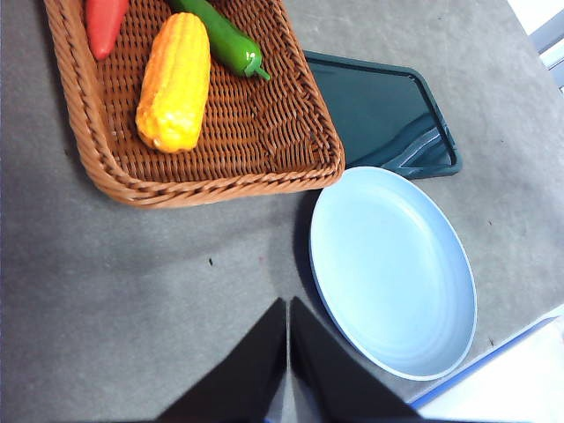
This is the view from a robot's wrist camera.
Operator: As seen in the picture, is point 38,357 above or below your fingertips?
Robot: Below
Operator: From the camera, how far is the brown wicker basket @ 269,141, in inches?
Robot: About 14.2 in
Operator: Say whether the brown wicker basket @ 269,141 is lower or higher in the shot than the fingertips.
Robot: Higher
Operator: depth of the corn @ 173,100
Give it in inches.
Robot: About 10.6 in
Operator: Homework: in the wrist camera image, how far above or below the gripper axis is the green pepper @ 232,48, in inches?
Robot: Up: 3.2 in
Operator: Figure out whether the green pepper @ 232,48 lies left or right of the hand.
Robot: Left
